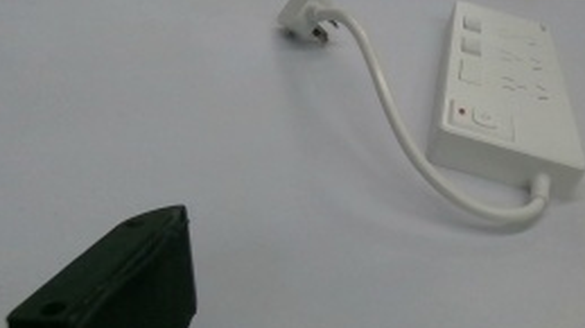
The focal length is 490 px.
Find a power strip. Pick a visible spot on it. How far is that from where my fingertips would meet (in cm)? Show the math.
Where the fingertips would meet: pixel (394, 229), depth ≈ 11.4 cm
Power strip: pixel (502, 139), depth ≈ 27.3 cm
Ahead = object depth − fingertip depth = 27.3 − 11.4 = 15.9 cm
Right of the fingertips ≈ 7.4 cm
Down from the fingertips ≈ -4.0 cm
Total distance = √(ahead² + right² + down²) = √(15.9² + 7.4² + (-4.0)²) = 18.0 cm
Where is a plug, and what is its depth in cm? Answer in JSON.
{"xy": [297, 19], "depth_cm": 34.5}
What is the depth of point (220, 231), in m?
0.22
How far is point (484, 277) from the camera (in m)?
0.23
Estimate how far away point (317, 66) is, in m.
0.35
